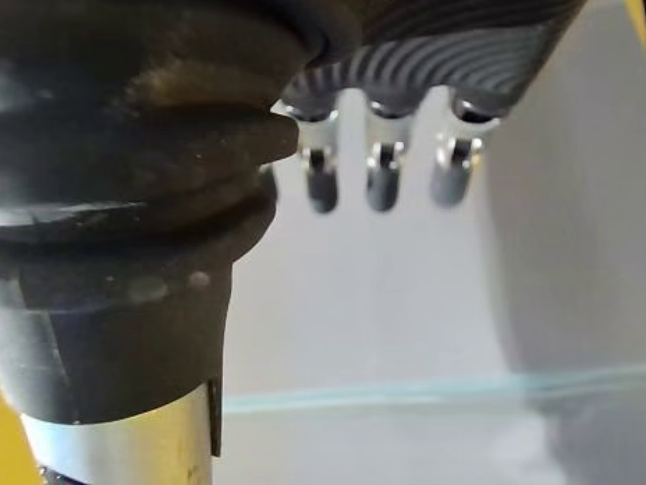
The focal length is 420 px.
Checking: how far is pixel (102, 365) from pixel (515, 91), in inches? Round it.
4 in
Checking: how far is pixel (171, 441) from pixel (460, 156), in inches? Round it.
5 in
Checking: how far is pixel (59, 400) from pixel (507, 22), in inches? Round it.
4 in
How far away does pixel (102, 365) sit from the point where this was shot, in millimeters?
61 mm
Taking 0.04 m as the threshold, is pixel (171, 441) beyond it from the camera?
yes
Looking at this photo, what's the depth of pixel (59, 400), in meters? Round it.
0.06 m
